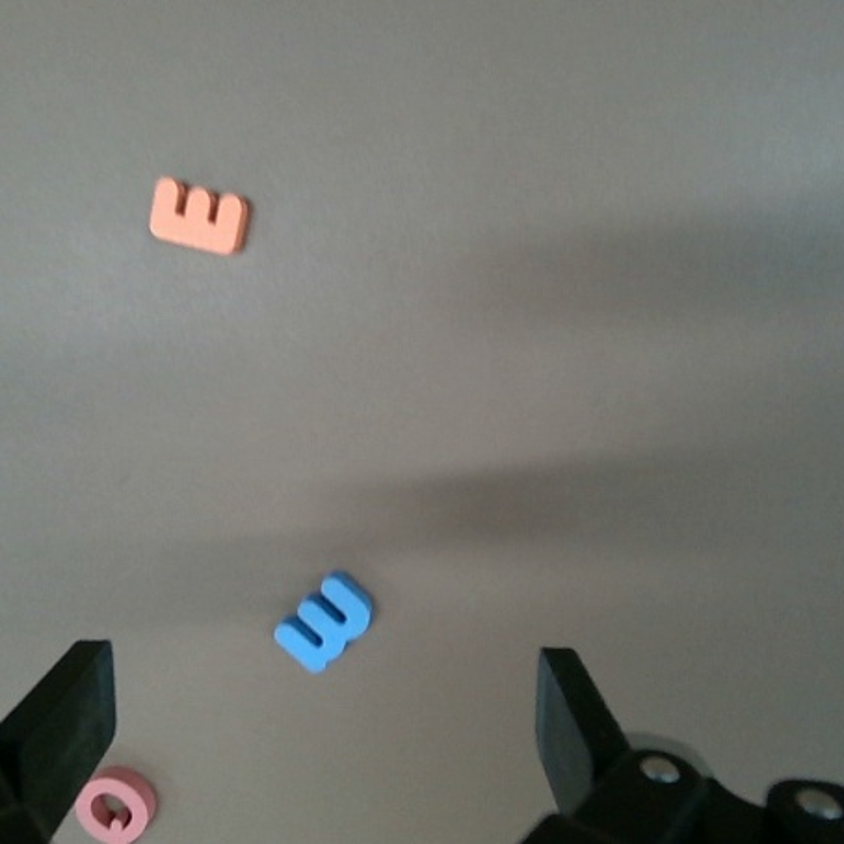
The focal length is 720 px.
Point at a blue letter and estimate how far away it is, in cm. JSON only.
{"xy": [324, 621], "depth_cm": 27.5}
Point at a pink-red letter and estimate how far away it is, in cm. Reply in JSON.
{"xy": [112, 805], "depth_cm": 31.3}
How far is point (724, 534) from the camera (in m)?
0.257
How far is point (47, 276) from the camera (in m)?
0.269
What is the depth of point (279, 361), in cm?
26.4
